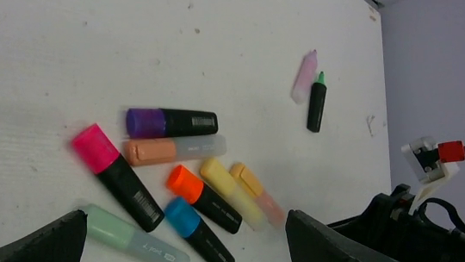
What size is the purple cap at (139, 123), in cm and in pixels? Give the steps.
Physical size ≈ 3.5 cm
Edges: (126, 123), (164, 123)
Size in pixels = 164 - 126 = 38 px
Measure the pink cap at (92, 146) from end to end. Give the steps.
Physical size ≈ 3.3 cm
Edges: (82, 132), (108, 166)
Size in pixels = sqrt((108 - 82)^2 + (166 - 132)^2) = 43 px
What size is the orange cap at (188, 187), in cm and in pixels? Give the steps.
Physical size ≈ 3.6 cm
Edges: (171, 173), (199, 196)
Size in pixels = sqrt((199 - 171)^2 + (196 - 173)^2) = 36 px
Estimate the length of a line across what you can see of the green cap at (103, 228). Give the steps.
Physical size ≈ 2.2 cm
Edges: (98, 239), (111, 213)
Size in pixels = sqrt((111 - 98)^2 + (239 - 213)^2) = 29 px
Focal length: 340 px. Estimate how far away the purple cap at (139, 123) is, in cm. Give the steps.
Depth = focal length * physical size / size in pixels = 340 * 3.5 / 38 = 31.3 cm
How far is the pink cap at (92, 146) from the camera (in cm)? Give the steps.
Depth = focal length * physical size / size in pixels = 340 * 3.3 / 43 = 26.1 cm
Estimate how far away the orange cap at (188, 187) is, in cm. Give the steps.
Depth = focal length * physical size / size in pixels = 340 * 3.6 / 36 = 34.0 cm
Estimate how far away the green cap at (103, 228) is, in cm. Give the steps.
Depth = focal length * physical size / size in pixels = 340 * 2.2 / 29 = 25.8 cm
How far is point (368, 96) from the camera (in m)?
0.657
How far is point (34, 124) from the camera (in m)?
0.250
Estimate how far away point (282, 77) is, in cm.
46.8
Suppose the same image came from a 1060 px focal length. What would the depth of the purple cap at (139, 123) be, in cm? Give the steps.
Depth = focal length * physical size / size in pixels = 1060 * 3.5 / 38 = 97.6 cm
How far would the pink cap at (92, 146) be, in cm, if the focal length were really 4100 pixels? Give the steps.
Depth = focal length * physical size / size in pixels = 4100 * 3.3 / 43 = 314.7 cm
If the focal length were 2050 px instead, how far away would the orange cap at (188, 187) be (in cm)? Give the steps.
Depth = focal length * physical size / size in pixels = 2050 * 3.6 / 36 = 205.0 cm
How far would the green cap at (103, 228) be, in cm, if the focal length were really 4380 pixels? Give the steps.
Depth = focal length * physical size / size in pixels = 4380 * 2.2 / 29 = 332.3 cm
